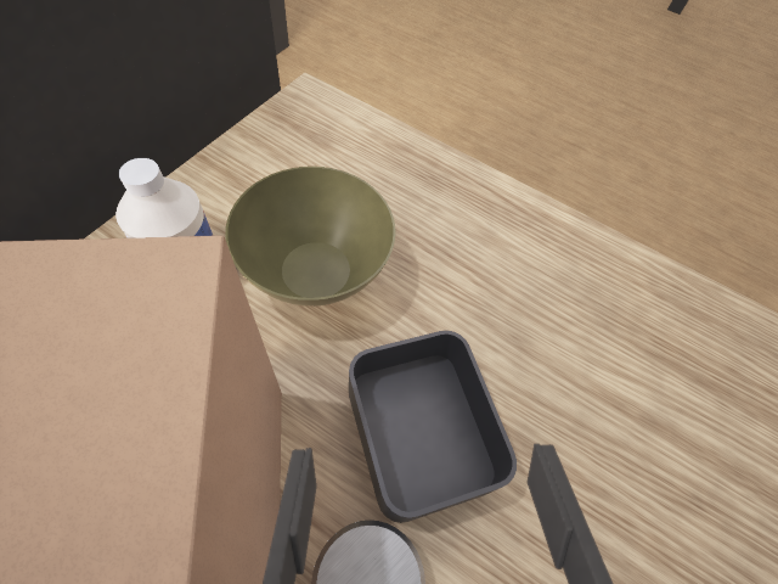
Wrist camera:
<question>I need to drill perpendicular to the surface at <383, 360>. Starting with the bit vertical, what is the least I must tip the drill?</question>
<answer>About 90 degrees</answer>
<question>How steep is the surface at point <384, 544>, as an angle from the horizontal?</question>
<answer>About 0 degrees</answer>
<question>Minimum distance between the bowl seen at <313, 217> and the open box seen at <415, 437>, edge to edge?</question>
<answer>About 5.1 centimetres</answer>
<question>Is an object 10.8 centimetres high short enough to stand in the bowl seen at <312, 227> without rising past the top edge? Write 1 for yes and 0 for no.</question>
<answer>0</answer>
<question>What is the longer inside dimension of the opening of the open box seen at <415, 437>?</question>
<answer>About 13.2 centimetres</answer>
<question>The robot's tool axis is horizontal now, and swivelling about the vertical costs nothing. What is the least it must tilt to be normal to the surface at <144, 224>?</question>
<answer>About 37 degrees</answer>
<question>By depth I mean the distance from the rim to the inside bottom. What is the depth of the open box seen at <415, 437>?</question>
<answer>About 5.1 centimetres</answer>
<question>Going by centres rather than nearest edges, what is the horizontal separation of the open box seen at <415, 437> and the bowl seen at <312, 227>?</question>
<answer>About 20.2 centimetres</answer>
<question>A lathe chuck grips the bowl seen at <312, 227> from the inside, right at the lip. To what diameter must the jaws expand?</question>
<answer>About 15.6 centimetres</answer>
